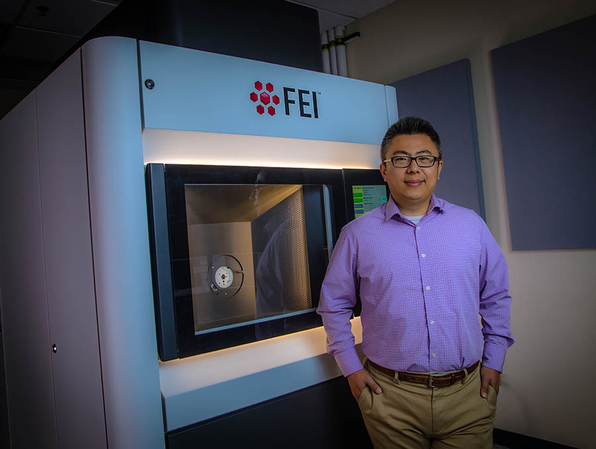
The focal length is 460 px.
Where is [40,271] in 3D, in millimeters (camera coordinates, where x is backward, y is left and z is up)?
(-1663, 941, -170)

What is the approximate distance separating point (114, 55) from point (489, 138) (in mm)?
2048

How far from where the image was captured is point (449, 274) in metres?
1.41

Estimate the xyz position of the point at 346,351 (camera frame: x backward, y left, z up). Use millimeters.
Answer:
(-1482, -158, -412)

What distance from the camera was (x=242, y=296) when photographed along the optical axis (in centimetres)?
155

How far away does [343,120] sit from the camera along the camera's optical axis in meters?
1.79

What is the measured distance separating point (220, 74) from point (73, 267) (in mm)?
763

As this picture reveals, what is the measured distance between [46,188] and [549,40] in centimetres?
235

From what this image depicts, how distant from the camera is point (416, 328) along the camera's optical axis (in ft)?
4.51

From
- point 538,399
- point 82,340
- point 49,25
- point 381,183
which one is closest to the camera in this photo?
point 82,340

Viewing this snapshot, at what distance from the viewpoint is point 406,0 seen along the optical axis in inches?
117

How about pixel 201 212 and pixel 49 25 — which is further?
pixel 49 25

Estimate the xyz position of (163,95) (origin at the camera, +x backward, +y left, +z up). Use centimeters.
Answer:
(-135, 40, 38)

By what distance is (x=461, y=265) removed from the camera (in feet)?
4.68

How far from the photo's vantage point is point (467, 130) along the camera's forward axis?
2596 millimetres

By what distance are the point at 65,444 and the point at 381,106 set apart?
176 cm

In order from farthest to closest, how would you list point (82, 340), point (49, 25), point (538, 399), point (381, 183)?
point (49, 25) → point (538, 399) → point (381, 183) → point (82, 340)

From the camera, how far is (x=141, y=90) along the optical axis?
133cm

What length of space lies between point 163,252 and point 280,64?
0.88 meters

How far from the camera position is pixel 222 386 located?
1368mm

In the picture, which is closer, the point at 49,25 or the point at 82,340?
the point at 82,340

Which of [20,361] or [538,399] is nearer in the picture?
[20,361]

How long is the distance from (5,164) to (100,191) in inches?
35.2
